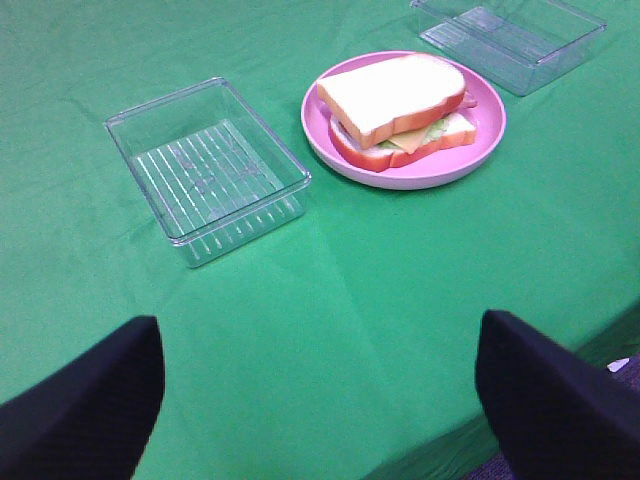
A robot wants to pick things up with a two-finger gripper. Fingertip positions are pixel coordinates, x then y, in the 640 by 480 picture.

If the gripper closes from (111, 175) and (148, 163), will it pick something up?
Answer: Yes

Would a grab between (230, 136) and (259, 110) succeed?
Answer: Yes

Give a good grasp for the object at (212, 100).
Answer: [[235, 142], [274, 127]]

